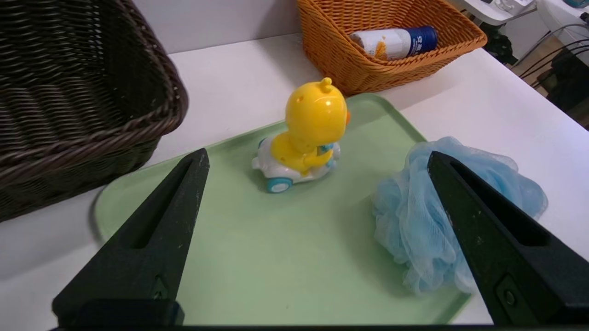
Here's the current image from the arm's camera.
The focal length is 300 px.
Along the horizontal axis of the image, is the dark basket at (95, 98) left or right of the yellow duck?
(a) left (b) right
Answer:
(a)
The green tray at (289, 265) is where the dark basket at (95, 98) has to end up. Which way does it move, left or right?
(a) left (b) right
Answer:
(b)
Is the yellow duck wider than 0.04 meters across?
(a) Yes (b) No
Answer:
(a)
